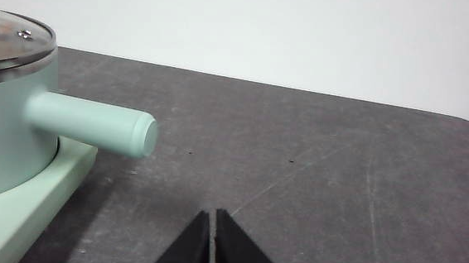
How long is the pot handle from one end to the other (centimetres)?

8.7 centimetres.

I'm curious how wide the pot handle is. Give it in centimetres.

2.8 centimetres.

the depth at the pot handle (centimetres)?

23.7 centimetres.

